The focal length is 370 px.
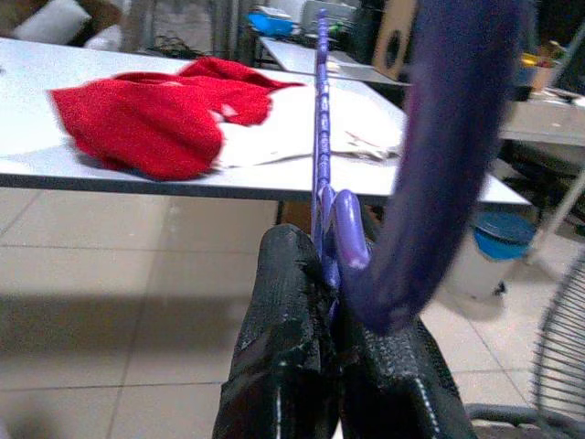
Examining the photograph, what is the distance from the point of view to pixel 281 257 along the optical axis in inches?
3.01

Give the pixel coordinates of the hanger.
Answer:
(323, 155)

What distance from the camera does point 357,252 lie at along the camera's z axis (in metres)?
0.068

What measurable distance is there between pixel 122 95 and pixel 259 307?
37.2 centimetres

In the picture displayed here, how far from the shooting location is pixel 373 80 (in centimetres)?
112.8

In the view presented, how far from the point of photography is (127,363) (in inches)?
38.47

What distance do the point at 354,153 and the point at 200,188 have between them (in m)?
0.242

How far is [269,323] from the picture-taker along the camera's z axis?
62 mm

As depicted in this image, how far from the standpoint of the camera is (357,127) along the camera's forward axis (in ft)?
1.817

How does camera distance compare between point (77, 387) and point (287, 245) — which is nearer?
point (287, 245)

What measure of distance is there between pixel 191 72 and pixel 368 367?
0.657 meters

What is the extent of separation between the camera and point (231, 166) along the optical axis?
1.438 ft

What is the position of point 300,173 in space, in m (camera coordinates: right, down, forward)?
(0.010, -0.055, 0.462)

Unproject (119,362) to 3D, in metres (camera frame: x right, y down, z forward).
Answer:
(-0.450, 0.376, 0.976)

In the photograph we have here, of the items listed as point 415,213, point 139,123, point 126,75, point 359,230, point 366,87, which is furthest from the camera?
point 366,87

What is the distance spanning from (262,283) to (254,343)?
13 millimetres

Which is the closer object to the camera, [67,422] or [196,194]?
[196,194]

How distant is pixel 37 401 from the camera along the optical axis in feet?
2.830
